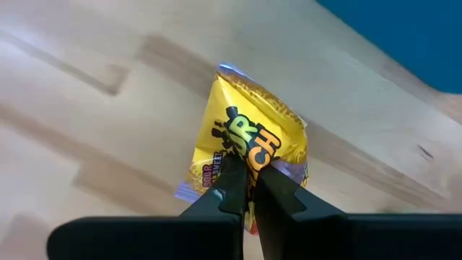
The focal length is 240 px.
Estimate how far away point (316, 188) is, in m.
0.15
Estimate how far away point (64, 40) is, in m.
0.13
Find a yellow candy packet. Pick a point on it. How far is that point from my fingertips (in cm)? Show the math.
Where the fingertips would meet: pixel (253, 169), depth: about 10.9 cm
Yellow candy packet: pixel (253, 128), depth: about 9.5 cm
Ahead = object depth - fingertip depth = 9.5 - 10.9 = -1.4 cm
Right of the fingertips: about -0.2 cm
Down from the fingertips: about -1.9 cm
Straight-line distance = sqrt(ahead^2 + right^2 + down^2) = sqrt((-1.4)^2 + (-0.2)^2 + (-1.9)^2) = 2.4 cm
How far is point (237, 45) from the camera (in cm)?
13.5
